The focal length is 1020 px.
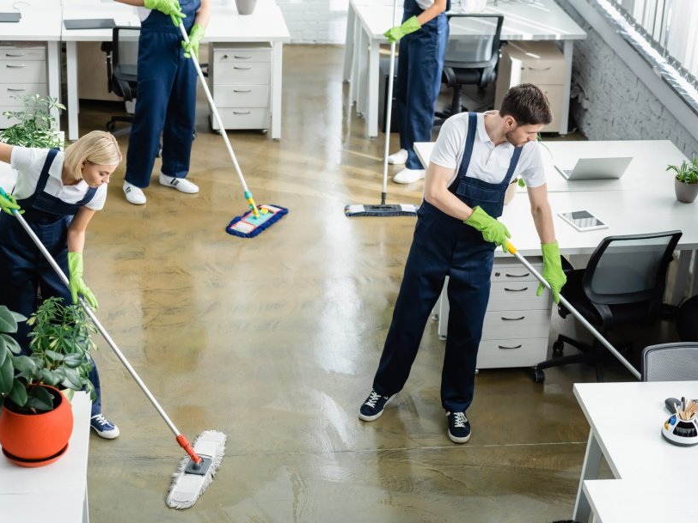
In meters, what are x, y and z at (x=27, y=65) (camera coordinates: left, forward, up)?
(2.11, 6.70, 1.29)

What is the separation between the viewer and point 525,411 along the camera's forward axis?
443 centimetres

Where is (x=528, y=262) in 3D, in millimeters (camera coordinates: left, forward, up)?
(-756, 4286, -4)

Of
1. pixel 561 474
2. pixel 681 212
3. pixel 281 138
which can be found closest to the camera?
pixel 561 474

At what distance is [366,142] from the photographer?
7.22 metres

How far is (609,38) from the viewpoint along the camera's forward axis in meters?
6.86

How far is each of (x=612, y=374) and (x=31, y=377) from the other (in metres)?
2.85

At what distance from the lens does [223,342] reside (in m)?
4.81

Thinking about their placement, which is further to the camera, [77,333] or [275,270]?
[275,270]

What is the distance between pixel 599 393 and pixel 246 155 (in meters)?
4.06

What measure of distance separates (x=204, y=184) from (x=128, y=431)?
2563 millimetres

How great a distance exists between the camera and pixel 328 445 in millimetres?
4145

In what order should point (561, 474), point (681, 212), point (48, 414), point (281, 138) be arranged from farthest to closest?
point (281, 138)
point (681, 212)
point (561, 474)
point (48, 414)

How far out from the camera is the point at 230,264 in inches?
217

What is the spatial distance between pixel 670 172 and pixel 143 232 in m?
2.91

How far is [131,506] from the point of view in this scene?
3.76m

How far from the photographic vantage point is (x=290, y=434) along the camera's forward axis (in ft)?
13.8

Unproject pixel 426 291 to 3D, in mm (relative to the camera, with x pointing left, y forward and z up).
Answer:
(-306, 3997, -118)

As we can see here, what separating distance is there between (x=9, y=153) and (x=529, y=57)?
15.1 ft

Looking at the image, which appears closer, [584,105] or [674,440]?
[674,440]

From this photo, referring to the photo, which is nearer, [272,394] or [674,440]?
[674,440]

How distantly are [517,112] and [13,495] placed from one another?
2.02 metres

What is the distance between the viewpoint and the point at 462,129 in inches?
144
